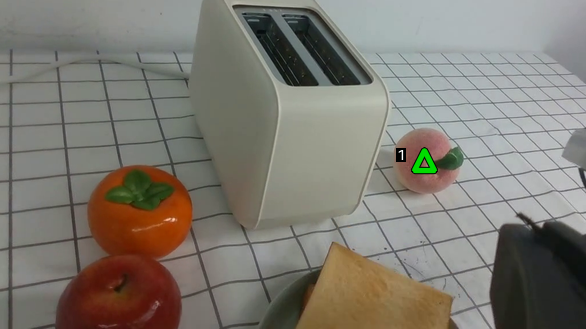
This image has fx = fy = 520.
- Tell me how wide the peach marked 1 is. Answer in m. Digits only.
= 0.076
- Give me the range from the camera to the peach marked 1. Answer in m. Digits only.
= 0.571
